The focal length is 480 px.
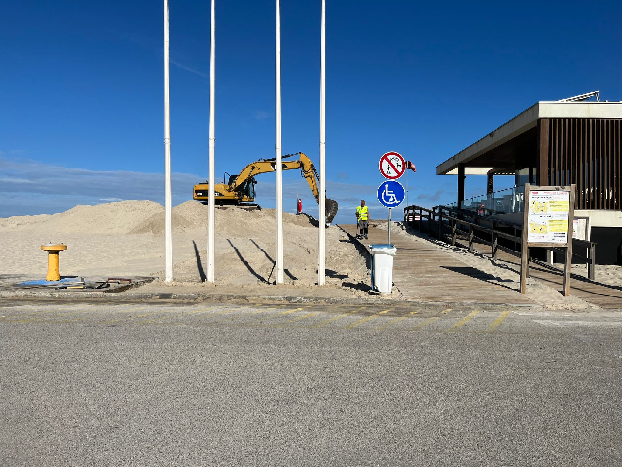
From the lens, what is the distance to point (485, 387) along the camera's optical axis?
449 cm

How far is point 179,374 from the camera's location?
479 centimetres

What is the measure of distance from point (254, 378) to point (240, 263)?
14522 mm

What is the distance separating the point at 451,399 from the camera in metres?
4.16

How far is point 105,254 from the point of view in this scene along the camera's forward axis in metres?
21.5

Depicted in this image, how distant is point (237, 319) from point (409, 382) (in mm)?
4203

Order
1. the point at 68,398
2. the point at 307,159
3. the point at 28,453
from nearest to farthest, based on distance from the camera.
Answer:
the point at 28,453
the point at 68,398
the point at 307,159

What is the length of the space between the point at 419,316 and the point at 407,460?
575 centimetres

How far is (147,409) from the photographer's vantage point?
3836 mm

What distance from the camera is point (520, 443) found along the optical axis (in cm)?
332

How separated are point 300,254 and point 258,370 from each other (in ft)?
59.2

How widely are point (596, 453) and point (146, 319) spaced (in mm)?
6632

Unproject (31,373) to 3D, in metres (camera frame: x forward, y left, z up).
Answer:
(4.76, 2.77, -1.39)

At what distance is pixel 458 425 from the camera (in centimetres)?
361

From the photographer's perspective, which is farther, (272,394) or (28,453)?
(272,394)

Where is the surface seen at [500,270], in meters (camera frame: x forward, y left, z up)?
(14.56, -5.76, -1.11)

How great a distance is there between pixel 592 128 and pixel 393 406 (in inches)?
705

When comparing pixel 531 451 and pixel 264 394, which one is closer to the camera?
pixel 531 451

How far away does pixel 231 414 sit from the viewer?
375cm

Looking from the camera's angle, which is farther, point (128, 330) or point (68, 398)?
point (128, 330)

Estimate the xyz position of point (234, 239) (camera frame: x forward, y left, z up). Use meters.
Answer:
(27.89, 4.47, -0.33)

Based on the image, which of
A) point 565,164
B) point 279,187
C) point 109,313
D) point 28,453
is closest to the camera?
point 28,453

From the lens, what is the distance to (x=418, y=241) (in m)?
22.1
